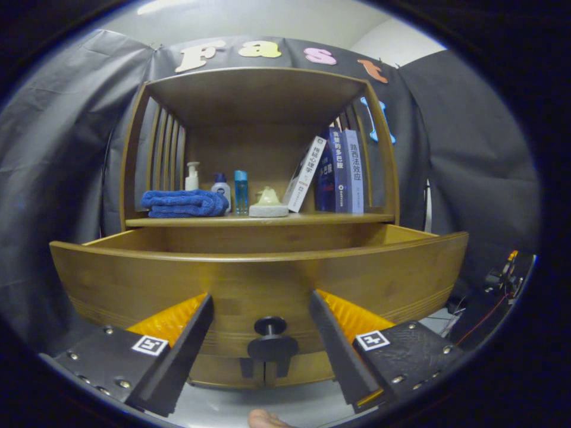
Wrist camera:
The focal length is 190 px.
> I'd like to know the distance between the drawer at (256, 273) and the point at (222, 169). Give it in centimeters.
59 centimeters
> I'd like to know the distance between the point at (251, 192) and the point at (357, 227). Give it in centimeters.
38 centimeters
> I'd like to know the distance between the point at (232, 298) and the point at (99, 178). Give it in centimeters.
81 centimeters
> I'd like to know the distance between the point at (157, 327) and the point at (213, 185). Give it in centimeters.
56 centimeters
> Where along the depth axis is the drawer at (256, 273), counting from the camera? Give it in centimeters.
14 centimeters
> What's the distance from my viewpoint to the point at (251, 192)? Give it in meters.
0.66 meters
